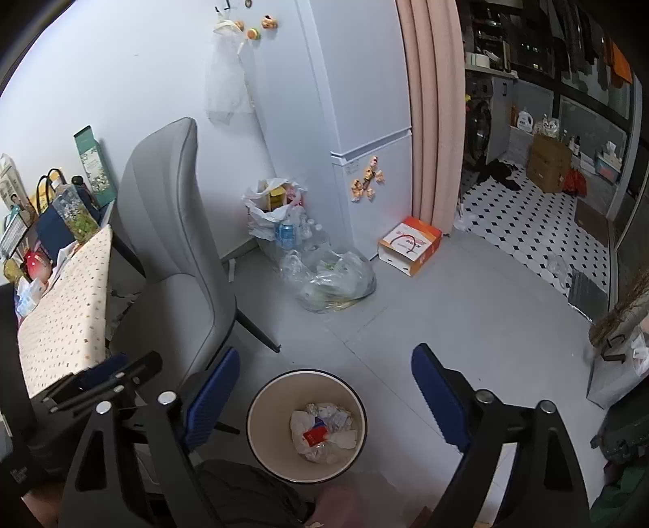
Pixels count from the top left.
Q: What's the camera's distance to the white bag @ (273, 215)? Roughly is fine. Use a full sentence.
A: From the look of it, the white bag @ (273, 215) is 982 mm from the camera.
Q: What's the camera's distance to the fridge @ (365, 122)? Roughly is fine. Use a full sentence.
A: From the look of it, the fridge @ (365, 122) is 731 mm from the camera.
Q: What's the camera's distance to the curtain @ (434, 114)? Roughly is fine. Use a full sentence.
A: From the look of it, the curtain @ (434, 114) is 767 mm from the camera.
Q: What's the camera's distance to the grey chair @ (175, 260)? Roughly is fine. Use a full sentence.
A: From the look of it, the grey chair @ (175, 260) is 710 mm from the camera.
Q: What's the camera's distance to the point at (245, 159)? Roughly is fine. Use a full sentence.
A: From the look of it, the point at (245, 159) is 1085 mm from the camera.
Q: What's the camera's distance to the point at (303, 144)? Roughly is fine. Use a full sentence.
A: From the look of it, the point at (303, 144) is 857 mm from the camera.
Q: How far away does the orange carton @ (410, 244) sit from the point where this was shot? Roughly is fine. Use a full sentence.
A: The orange carton @ (410, 244) is at a depth of 1091 mm.
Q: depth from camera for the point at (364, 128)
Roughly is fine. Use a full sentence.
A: The distance from the camera to the point at (364, 128) is 743 mm.
